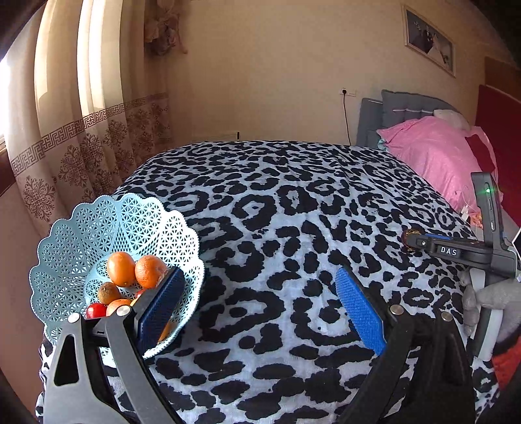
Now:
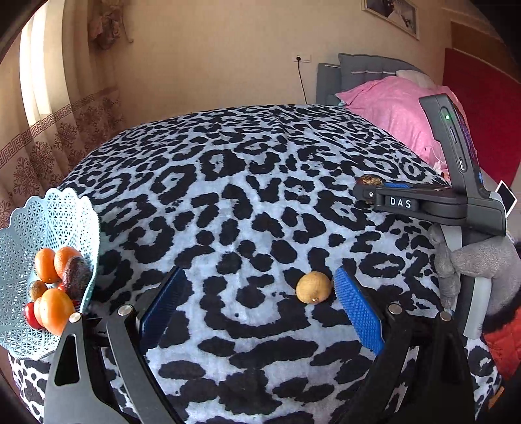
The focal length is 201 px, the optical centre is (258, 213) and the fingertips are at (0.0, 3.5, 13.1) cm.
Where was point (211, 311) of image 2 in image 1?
[300, 325]
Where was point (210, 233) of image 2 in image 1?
[295, 261]
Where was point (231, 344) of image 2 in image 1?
[315, 350]
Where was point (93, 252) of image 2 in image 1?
[183, 266]
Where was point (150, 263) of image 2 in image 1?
[243, 282]
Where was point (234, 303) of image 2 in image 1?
[318, 319]
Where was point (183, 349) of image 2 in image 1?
[277, 354]
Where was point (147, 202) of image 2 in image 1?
[231, 225]
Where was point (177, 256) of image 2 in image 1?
[268, 279]
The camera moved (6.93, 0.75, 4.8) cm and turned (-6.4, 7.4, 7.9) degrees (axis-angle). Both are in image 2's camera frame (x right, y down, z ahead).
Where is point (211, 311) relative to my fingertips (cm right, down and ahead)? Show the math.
In image 1: (300, 325)
Lens distortion: too large to triangulate
Estimated depth ≈ 14.4 cm
Right of the camera ≈ -3.8 cm
Down from the camera ≈ 7.8 cm
Offset = (right, down, depth) - fingertips = (-3.8, 7.8, 14.4) - (0.0, 3.5, 13.1) = (-3.8, 4.3, 1.3) cm
Would the fingertips close on that exact spot? no
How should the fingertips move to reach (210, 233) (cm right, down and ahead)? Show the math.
In image 1: (295, 261)
Lens distortion: small
Corrected for the turn = (295, 261) rotated by (6.4, -7.4, -7.9) degrees = (273, 234)
Disparity in x = 273 - 210 = 63 px
Pixels from centre = 273 - 258 = 15 px
Depth = (focal length × move right - pixels from centre × move ahead) / disparity = (201 × 6.93 - 15 × 4.8) / 63 = (1392.93 - 72) / 63 = 1320.93 / 63 = 21.0 cm
Right of the camera ≈ -5.2 cm
Down from the camera ≈ 2.0 cm
Offset = (right, down, depth) - fingertips = (-5.2, 2.0, 21.0) - (0.0, 3.5, 13.1) = (-5.2, -1.5, 7.9) cm
Would the fingertips close on that exact spot? no
